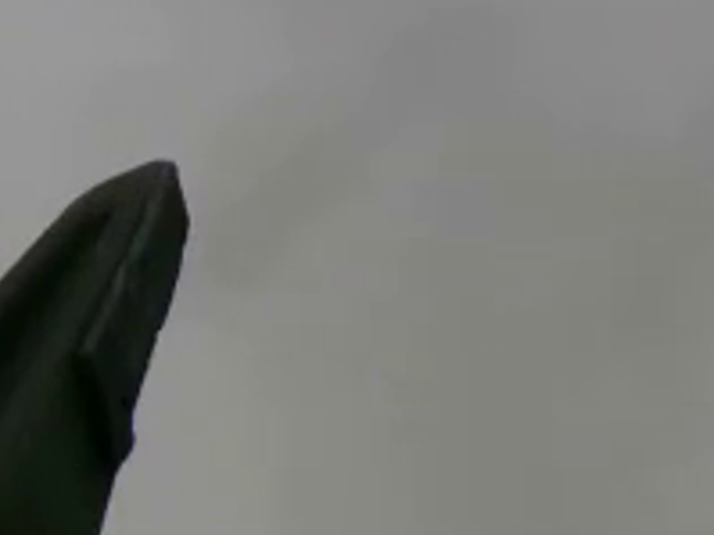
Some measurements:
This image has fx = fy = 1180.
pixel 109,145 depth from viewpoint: 9 inches.
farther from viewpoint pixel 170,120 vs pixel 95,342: Pixel 170,120.
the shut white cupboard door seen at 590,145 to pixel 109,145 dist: 4 inches.
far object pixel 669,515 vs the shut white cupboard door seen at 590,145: Pixel 669,515.
